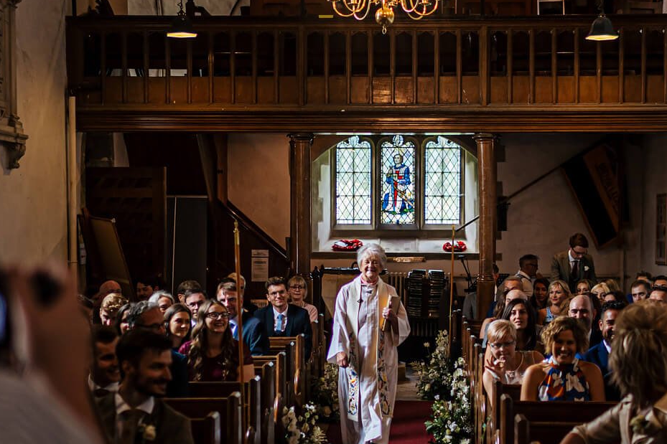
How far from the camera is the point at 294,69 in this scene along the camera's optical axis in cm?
1342

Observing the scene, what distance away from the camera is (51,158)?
1247 cm

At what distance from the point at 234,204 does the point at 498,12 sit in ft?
18.1

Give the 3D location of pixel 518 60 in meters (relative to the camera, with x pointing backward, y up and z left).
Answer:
(-13.25, 1.75, -2.02)

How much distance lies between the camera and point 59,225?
41.7 ft

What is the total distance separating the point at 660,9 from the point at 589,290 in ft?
24.0

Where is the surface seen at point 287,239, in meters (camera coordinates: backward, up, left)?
(-18.83, -0.29, 0.71)

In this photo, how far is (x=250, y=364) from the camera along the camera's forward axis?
8.24 metres

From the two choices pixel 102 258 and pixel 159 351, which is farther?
pixel 102 258

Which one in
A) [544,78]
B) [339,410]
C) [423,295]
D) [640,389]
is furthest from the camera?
[423,295]

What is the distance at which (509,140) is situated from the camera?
18723 millimetres

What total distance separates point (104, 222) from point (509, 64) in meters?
4.70

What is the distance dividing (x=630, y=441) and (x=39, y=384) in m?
3.47

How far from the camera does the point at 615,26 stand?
1262 centimetres

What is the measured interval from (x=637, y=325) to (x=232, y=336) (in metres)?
4.45

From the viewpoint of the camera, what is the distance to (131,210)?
1360cm

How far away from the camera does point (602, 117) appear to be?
1273 cm

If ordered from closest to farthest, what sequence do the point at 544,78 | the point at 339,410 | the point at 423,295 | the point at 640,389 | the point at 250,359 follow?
the point at 640,389, the point at 250,359, the point at 339,410, the point at 544,78, the point at 423,295

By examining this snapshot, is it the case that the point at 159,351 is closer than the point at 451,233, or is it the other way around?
the point at 159,351

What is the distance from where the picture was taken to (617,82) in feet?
41.8

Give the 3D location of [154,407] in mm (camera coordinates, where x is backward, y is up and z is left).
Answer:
(-4637, -719, 694)

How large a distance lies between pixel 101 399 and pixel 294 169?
901 cm

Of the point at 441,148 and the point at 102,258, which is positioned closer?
the point at 102,258
